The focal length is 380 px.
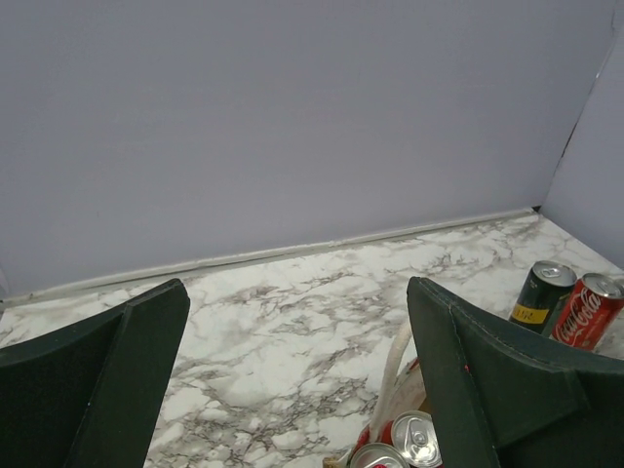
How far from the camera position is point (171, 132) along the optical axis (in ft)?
1.908

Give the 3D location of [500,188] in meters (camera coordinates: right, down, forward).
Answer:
(0.429, -0.117, 0.881)

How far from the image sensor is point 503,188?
88.3 cm

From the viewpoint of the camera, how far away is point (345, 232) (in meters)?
0.807

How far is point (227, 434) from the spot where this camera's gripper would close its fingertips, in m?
0.397

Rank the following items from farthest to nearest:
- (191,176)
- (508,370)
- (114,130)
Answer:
(191,176) > (114,130) > (508,370)

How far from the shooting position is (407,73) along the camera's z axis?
2.124 ft

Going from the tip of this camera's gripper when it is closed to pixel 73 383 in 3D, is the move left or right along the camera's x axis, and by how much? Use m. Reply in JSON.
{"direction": "left", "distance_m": 0.044}

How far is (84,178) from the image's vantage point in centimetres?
58.1

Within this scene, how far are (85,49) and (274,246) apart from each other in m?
0.438

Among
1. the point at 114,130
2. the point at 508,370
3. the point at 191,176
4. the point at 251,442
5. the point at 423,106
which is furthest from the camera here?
the point at 423,106

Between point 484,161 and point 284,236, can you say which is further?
point 484,161

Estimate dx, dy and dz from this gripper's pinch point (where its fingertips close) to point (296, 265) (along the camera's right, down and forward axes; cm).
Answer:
(-2.8, 3.2, 57.8)

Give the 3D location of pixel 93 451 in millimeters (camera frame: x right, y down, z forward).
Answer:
(-51, 48, 86)

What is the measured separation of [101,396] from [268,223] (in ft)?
2.125

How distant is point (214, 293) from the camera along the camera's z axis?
65.7cm

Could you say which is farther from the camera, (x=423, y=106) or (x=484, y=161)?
(x=484, y=161)

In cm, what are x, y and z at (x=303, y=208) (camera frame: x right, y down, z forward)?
(-2.3, -6.0, 73.7)

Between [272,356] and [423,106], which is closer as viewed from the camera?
[272,356]

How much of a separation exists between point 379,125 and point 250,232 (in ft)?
1.020

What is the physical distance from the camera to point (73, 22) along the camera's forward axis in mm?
471

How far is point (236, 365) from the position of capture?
1.787ft

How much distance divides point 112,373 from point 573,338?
2.159ft

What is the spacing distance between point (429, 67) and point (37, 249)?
2.372 ft

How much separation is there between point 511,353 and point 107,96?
602 millimetres

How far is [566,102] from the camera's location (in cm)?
79.8

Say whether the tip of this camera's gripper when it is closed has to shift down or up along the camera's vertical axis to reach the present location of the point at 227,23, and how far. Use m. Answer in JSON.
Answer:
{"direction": "up", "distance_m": 0.316}
